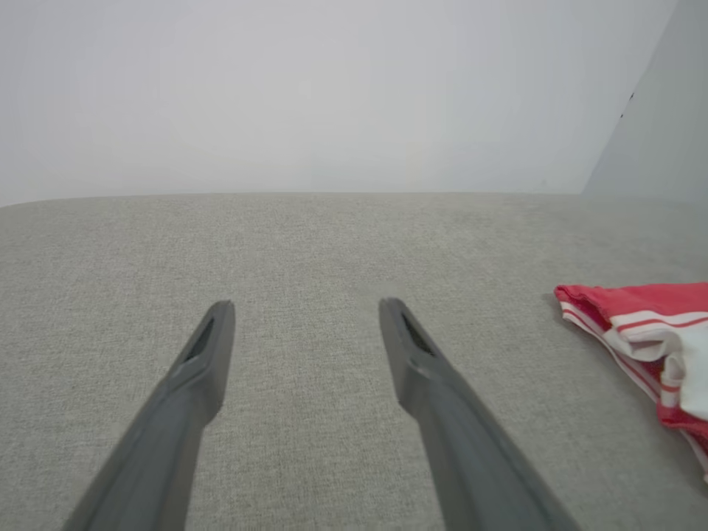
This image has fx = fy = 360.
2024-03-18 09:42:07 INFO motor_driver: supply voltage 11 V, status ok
Please compare the surface at x=18, y=92 and the surface at x=373, y=367 and say which is nearer to the camera.
The surface at x=373, y=367
Report the point-to-point distance between the spot at x=686, y=346 and the surface at x=248, y=175. Give it in inches.
21.8 inches
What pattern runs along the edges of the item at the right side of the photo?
Red and white stripes
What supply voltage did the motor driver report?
11 V
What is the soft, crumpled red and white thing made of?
Fabric
In this picture, how far from the camera is the spot at x=686, y=346? Give it in inches.
8.8 inches
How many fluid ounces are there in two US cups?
Two US cups hold 16 US fluid ounces.
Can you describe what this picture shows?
Two grey gripper fingers reach over a plain grey surface, with a crumpled red and white cloth item at the right and pale walls behind.
